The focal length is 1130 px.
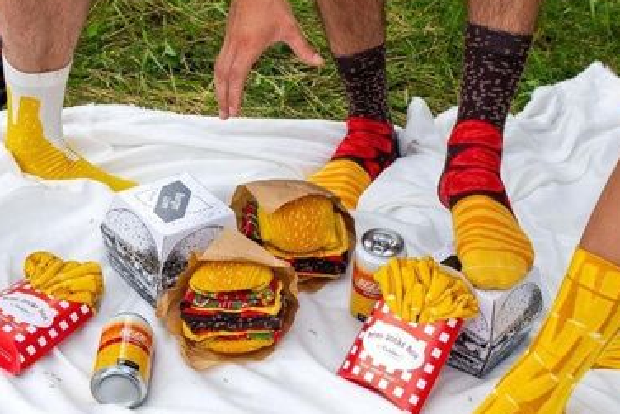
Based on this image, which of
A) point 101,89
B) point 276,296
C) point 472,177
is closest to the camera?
point 276,296

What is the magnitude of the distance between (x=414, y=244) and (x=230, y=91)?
517mm

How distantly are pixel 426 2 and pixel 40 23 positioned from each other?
127cm

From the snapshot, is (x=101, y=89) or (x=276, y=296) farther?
(x=101, y=89)

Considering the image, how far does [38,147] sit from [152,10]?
920 millimetres

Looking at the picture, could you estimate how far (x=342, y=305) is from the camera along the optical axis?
1.80 metres

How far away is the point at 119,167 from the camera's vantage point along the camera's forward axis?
7.12 feet

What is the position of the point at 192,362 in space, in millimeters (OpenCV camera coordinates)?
(-168, 221, 1617)

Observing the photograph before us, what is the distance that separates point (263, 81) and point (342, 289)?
911mm

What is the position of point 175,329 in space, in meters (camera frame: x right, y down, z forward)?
(-0.19, 0.18, 1.64)

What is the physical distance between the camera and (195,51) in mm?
2756

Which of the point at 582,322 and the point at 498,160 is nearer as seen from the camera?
the point at 582,322

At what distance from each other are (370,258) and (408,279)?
11cm

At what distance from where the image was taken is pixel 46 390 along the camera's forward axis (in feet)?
5.09

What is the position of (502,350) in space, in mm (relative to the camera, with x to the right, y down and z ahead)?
(280, 209, 1647)

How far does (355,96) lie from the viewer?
222 centimetres

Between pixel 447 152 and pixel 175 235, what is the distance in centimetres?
59

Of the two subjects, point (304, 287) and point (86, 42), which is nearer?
point (304, 287)

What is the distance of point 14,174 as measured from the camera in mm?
2057

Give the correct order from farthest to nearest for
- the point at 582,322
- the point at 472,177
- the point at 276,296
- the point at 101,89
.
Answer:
1. the point at 101,89
2. the point at 472,177
3. the point at 276,296
4. the point at 582,322

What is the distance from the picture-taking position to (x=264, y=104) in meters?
2.56

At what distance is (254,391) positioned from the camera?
5.23ft

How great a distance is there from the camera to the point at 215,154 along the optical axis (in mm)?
2217
